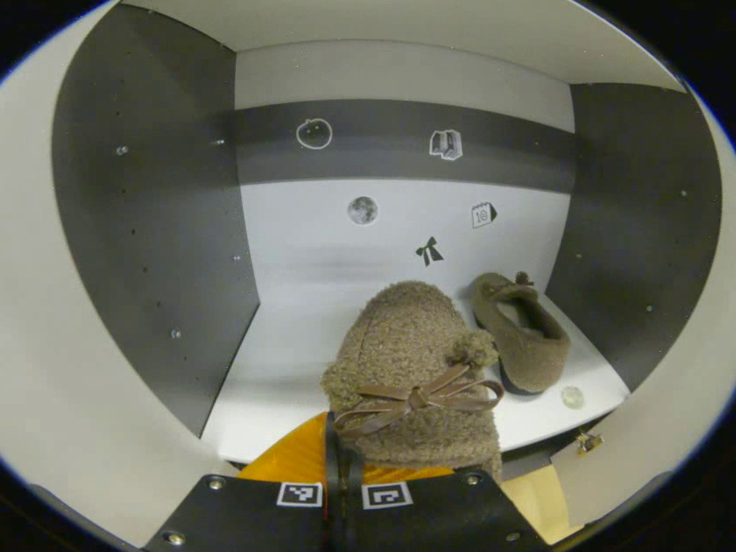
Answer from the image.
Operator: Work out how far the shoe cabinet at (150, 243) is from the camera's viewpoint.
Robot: That's 15.2 centimeters.
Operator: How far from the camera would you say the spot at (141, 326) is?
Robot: 13.7 centimeters, roughly.
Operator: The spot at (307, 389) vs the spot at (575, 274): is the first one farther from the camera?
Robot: no
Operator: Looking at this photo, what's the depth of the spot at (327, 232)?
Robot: It's about 38.2 centimeters away.
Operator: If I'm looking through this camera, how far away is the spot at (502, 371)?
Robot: Roughly 29.7 centimeters.
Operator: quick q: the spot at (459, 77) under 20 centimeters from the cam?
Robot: no
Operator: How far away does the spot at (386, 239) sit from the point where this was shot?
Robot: Its depth is about 39.4 centimeters.
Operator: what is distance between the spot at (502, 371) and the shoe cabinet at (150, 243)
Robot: About 38.1 centimeters.
